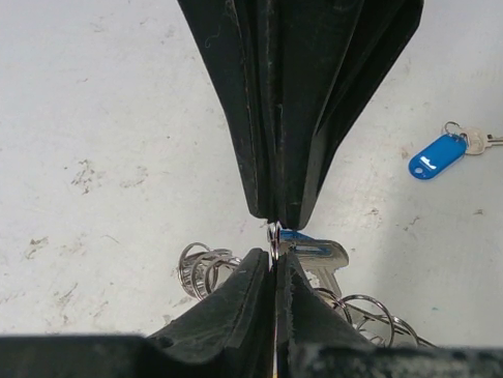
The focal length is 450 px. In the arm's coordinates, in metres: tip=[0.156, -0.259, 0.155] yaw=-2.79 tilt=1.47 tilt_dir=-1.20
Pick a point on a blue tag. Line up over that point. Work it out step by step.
Blue tag: pixel (446, 150)
Where the gripper would land: (317, 368)
Gap right in the image ~ 0.100 m
Gap up in the image ~ 0.152 m
Image right, in the arm's axes = (cos(yaw), sin(yaw)) = (cos(-2.79), sin(-2.79)) = (-0.939, -0.344)
Image up, in the arm's axes = (-sin(yaw), cos(yaw)) = (0.344, -0.939)
Move = gap right * image right + gap up * image up = 0.100 * (-0.939, -0.344) + 0.152 * (0.344, -0.939) = (-0.042, -0.177) m
Goal = tip + move = (0.156, -0.259) + (-0.042, -0.177) = (0.114, -0.436) m
Distance to move = sqrt((-0.042)**2 + (-0.177)**2) = 0.182 m
Lined up before the move (within 0.02 m)? 0.182 >= 0.02, so no
